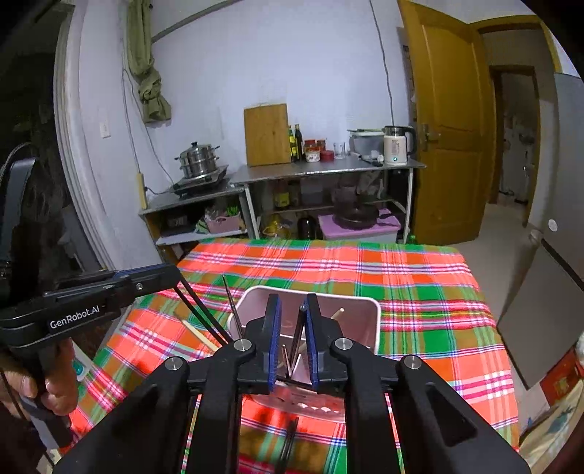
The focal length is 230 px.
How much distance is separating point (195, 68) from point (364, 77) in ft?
4.163

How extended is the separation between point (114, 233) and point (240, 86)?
1.310 metres

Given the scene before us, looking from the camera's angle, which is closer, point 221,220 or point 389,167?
point 389,167

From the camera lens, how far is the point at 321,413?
0.219m

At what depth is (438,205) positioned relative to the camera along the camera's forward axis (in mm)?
1400

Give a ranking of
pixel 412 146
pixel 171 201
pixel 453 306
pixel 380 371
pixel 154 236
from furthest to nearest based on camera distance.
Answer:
pixel 154 236 > pixel 171 201 > pixel 412 146 > pixel 453 306 > pixel 380 371

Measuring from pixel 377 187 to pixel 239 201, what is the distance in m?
1.008

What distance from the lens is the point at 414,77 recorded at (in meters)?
0.971

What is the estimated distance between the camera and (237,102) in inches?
53.96

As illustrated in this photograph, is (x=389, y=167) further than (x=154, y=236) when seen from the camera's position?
No

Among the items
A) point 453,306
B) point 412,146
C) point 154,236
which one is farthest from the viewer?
point 154,236

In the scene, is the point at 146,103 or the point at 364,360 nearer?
the point at 364,360

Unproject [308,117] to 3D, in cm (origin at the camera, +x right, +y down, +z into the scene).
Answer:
(13.2, -92.0, 143.7)

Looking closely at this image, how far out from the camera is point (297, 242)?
61.3 cm

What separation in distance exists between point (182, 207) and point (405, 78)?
6.468 feet

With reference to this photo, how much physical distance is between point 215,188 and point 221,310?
1.036m

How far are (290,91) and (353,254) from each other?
1.395 meters

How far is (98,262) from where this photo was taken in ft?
3.617

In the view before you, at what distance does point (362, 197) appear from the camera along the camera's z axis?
155.4 cm

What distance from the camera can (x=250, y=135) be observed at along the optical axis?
1479 mm

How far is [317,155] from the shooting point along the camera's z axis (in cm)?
143.4

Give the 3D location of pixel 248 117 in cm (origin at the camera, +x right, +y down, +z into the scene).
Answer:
(-30.5, -91.7, 142.0)

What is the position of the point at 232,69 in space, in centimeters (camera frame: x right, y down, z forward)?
(-42.1, -128.4, 122.9)
